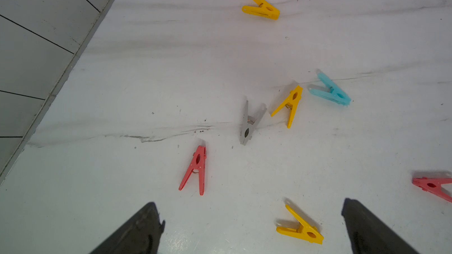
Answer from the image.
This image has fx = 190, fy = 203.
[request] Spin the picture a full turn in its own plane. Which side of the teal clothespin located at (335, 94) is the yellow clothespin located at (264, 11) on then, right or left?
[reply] Left.
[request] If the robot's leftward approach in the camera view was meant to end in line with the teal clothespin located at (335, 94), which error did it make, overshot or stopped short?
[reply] Overshot.
